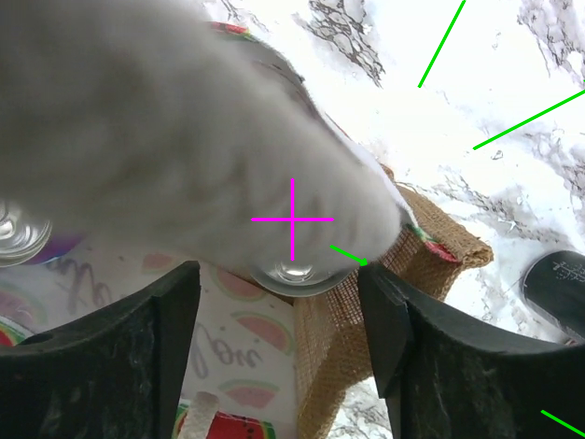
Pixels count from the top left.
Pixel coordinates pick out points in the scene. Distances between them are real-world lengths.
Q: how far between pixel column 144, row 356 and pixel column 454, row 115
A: Roughly 9.8 in.
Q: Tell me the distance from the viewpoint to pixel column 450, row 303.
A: Roughly 11.9 in.
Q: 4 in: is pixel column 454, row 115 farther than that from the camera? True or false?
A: True.
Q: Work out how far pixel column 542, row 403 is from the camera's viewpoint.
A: Roughly 1.8 in.
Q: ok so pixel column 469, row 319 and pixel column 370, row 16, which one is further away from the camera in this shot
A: Pixel column 370, row 16.
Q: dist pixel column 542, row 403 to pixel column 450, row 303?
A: Roughly 10.9 in.
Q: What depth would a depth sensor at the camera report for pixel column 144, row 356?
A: Roughly 3.6 in.
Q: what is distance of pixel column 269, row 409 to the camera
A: Roughly 6.9 in.
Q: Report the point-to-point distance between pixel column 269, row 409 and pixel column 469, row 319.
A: Roughly 4.9 in.
